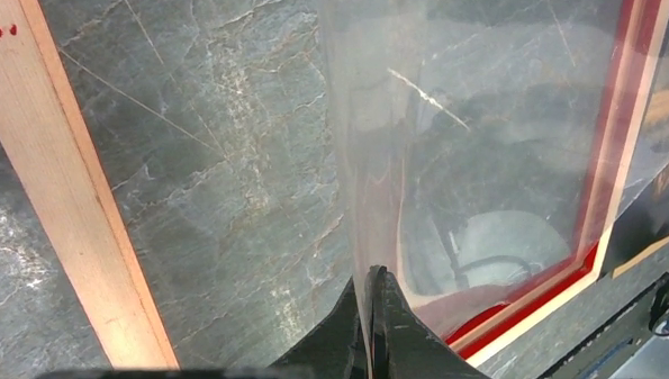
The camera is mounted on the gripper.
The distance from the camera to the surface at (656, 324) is 56.8 cm.
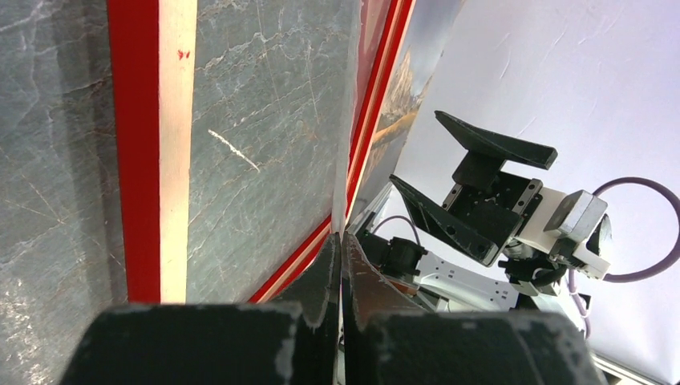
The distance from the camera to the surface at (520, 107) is 82.9 cm.
